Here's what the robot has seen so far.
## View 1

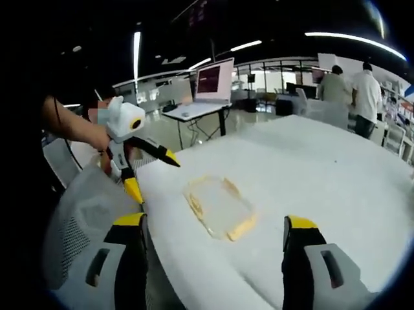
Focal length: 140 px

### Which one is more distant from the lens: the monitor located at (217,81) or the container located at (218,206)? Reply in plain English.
The monitor is deeper.

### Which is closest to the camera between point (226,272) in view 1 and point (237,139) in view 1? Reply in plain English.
The closer one is point (226,272) in view 1.

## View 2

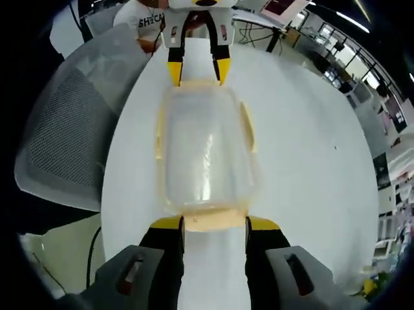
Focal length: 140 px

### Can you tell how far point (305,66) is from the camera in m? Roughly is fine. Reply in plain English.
Somewhere near 2.42 metres.

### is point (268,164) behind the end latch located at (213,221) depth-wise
yes

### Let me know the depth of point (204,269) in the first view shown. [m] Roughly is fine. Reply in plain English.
Roughly 0.17 metres.

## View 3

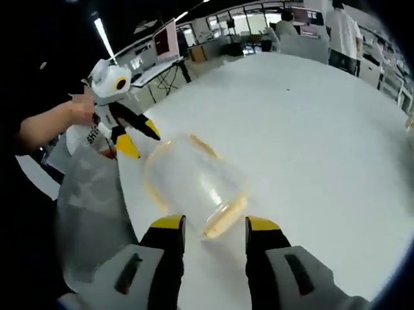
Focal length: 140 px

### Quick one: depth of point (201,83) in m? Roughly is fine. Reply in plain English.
0.60 metres.

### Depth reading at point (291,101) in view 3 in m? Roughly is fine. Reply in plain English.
Approximately 0.34 metres.

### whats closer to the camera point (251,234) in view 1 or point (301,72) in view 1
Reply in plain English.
I'd say point (251,234) in view 1.

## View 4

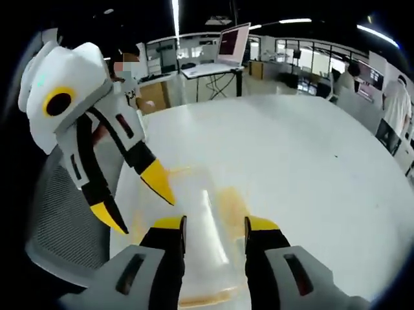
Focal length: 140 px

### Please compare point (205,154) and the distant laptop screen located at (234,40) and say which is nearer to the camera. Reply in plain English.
Pretty sure it's point (205,154).

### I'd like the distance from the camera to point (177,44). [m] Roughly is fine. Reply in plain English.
I'd estimate 3.76 metres.

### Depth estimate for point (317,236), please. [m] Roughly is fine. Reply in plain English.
0.16 metres or so.

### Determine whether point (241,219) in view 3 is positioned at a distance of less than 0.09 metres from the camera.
no

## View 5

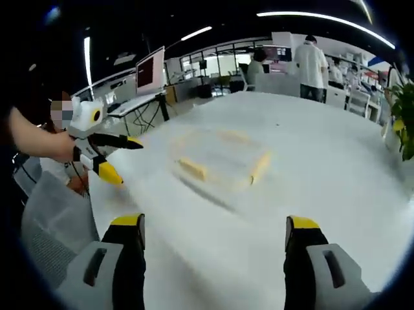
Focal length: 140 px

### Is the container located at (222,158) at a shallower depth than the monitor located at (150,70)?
yes

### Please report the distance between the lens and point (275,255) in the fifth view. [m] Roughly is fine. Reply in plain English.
Around 0.14 metres.

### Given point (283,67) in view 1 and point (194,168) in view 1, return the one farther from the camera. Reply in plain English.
It would be point (283,67) in view 1.

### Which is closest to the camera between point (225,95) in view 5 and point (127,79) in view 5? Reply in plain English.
Point (225,95) in view 5 is closer.

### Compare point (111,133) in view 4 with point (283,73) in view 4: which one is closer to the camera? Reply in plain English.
That would be point (111,133) in view 4.

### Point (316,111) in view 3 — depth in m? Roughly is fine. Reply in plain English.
Its depth is about 0.28 metres.

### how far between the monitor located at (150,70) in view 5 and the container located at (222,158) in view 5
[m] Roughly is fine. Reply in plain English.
Around 0.65 metres.

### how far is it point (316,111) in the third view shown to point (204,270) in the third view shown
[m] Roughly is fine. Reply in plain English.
Roughly 0.44 metres.

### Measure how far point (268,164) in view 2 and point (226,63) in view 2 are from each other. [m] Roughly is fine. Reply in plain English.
Estimated: 0.19 metres.

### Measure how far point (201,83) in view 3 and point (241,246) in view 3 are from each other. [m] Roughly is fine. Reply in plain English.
Just about 0.67 metres.

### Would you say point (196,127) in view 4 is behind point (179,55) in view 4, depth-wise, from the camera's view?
no

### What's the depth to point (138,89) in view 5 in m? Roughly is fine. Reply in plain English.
0.72 metres.

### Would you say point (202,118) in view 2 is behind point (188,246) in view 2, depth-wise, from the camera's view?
yes

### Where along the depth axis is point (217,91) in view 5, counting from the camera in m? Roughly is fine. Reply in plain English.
I'd estimate 4.86 metres.

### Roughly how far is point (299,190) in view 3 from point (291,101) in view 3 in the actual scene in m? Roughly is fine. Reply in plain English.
approx 0.28 metres

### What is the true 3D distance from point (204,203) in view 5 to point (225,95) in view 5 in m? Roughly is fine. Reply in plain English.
I get 0.97 metres.

